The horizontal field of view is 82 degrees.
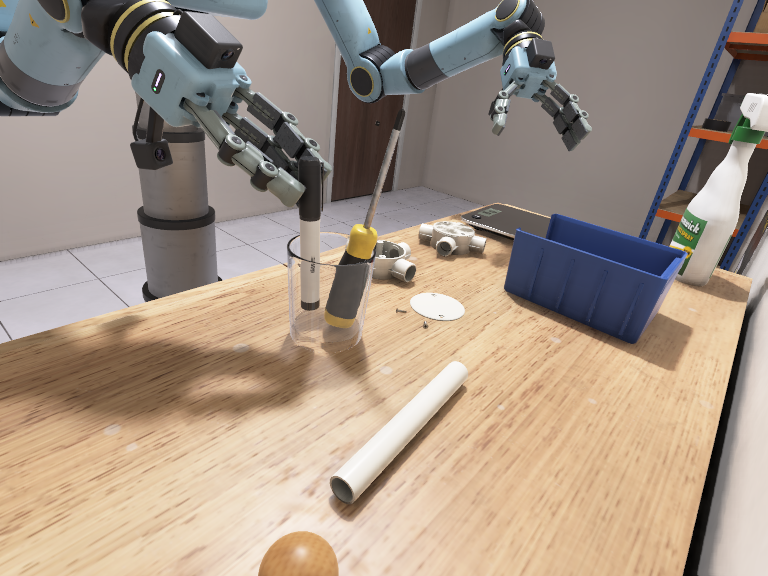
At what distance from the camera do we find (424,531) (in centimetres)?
26.3

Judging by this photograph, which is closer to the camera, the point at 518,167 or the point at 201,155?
the point at 201,155

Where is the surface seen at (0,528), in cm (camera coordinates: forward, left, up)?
(23.5, 20.4, -12.8)

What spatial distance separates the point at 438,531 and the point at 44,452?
25.2 centimetres

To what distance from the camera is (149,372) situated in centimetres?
35.7

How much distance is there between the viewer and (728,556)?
9.60 inches

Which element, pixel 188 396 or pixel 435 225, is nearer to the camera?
pixel 188 396

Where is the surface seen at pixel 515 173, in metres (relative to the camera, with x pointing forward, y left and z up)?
(3.804, -1.134, 0.987)

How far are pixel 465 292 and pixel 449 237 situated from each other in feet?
0.42

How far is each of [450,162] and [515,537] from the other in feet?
13.72

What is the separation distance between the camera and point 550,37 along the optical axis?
131.49 inches

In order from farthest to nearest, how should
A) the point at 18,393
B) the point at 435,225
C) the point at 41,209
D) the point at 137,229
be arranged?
the point at 137,229
the point at 41,209
the point at 435,225
the point at 18,393

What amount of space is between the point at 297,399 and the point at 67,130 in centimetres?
241.6

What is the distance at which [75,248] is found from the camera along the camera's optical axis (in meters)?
2.31

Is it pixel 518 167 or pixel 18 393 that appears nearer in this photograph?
pixel 18 393

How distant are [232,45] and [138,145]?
134 millimetres

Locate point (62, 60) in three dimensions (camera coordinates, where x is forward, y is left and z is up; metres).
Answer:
(0.403, 0.294, 0.208)

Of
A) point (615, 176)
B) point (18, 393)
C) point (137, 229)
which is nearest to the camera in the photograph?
point (18, 393)

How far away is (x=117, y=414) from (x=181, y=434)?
0.05m

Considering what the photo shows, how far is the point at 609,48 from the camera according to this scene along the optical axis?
3.11 m

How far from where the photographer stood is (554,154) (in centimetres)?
355.1

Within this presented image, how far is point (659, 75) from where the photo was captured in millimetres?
2970

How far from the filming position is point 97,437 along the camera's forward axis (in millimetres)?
295
